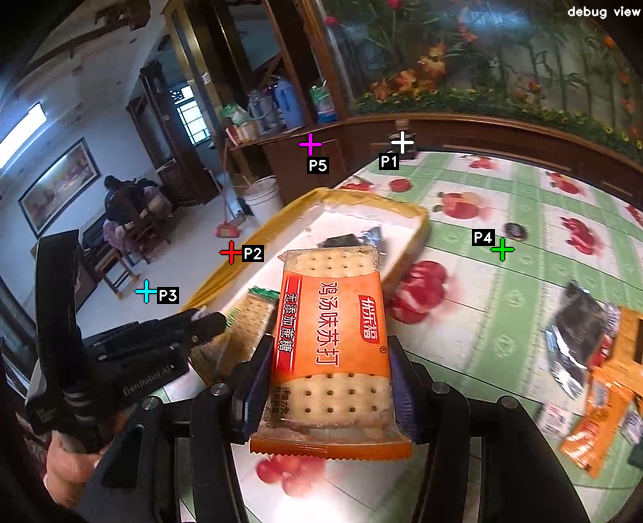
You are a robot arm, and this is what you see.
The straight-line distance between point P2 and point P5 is 3.7 feet.
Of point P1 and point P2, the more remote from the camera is point P2.
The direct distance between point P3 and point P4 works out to 8.8 feet.
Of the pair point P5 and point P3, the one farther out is point P3.
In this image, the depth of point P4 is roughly 0.8 feet.
